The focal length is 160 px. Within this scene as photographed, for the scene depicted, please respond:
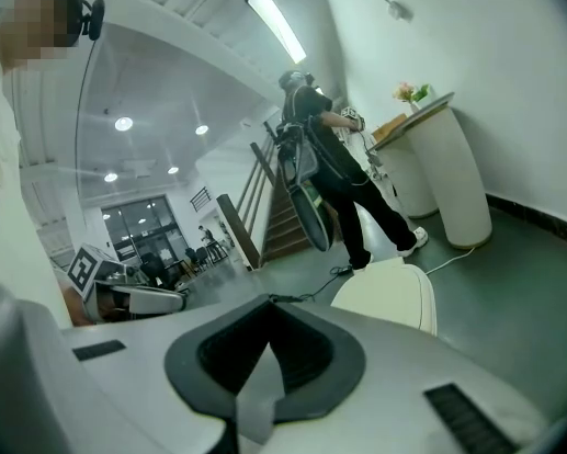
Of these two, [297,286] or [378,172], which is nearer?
[297,286]

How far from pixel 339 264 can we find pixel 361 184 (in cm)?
79.9

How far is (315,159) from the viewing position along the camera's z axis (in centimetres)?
89.1

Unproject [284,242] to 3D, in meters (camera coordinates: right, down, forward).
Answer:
(0.019, 0.255, 2.638)

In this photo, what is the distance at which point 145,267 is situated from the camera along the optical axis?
2538 mm

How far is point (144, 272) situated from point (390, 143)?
4179 mm

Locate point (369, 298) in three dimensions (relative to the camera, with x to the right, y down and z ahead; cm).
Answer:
(18.8, 15.8, 33.2)

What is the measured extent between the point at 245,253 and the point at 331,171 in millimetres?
2070

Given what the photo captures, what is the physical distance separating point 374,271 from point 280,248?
2224 millimetres

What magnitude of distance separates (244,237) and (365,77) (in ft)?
9.673

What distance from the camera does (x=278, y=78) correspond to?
2178 millimetres

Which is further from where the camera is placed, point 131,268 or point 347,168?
point 347,168

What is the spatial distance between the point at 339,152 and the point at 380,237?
1.039 metres

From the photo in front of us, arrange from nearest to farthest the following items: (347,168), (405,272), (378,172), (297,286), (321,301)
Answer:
(405,272) → (347,168) → (321,301) → (297,286) → (378,172)

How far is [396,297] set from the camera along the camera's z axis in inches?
11.30

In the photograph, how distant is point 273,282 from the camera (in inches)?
73.56

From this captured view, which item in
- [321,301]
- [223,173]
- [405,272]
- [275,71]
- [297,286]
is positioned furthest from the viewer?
[223,173]

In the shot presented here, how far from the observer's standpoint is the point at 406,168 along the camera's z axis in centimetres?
120.8

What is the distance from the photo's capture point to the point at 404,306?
256 mm

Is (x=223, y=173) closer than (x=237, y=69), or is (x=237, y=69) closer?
(x=237, y=69)

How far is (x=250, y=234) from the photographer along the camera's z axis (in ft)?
9.116

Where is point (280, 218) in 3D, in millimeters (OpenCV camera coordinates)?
(-63, -160, 3207)

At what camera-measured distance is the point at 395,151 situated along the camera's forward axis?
1.211 meters
